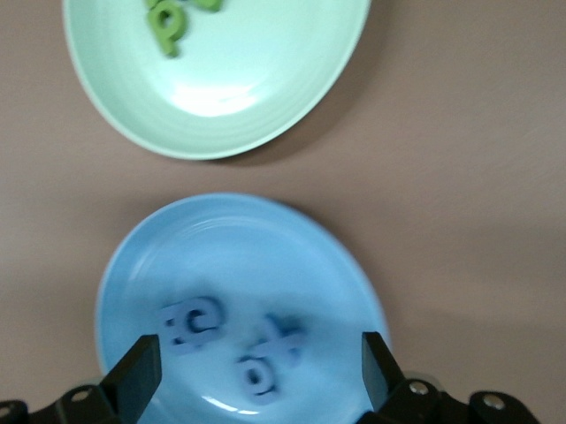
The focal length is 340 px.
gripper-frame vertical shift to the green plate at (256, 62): up by 15.0 centimeters
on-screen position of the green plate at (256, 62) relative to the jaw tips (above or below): above
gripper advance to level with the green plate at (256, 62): 7.4 centimeters
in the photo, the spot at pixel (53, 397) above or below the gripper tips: below
